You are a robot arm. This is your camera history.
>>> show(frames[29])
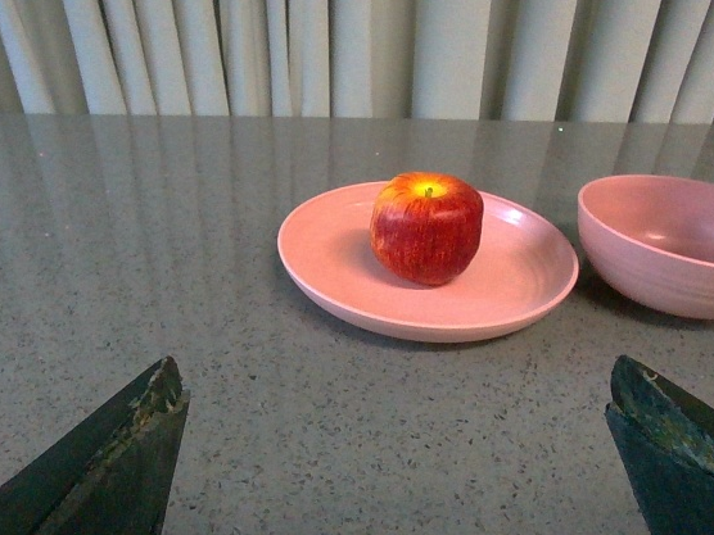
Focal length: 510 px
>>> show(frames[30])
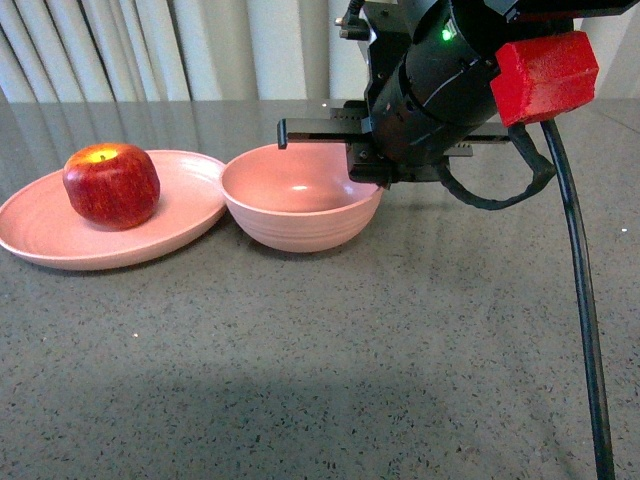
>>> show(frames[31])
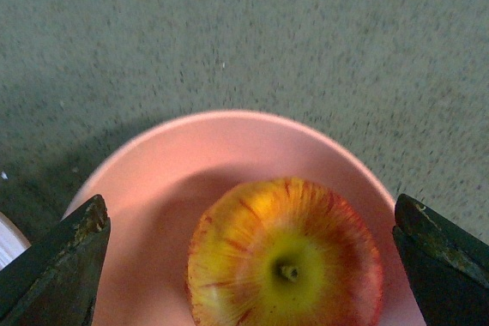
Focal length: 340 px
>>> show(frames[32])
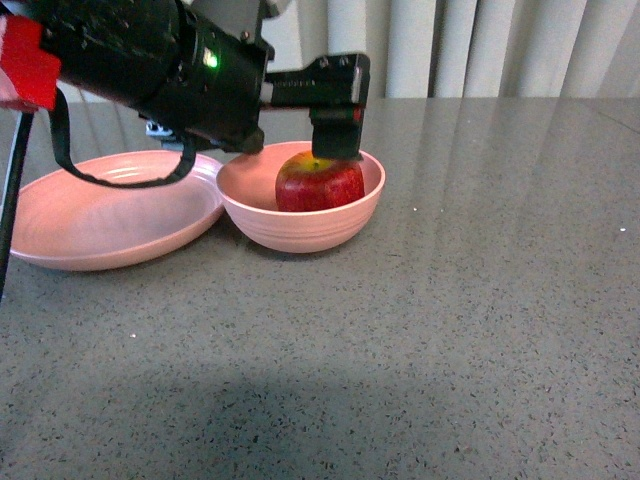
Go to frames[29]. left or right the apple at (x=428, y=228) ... Right.
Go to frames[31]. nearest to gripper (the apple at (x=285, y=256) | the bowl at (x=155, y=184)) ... The apple.
